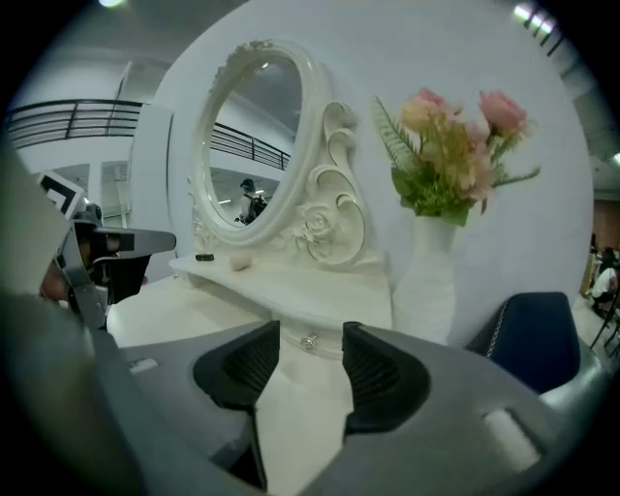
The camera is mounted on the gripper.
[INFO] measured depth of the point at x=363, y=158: 227 mm
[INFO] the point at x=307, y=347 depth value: 195 mm
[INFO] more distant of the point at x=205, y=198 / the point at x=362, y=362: the point at x=205, y=198
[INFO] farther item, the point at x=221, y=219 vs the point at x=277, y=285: the point at x=221, y=219
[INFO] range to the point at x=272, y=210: 303 mm
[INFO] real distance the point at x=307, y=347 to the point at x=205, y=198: 560 mm
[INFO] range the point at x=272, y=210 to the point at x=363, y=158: 207 mm
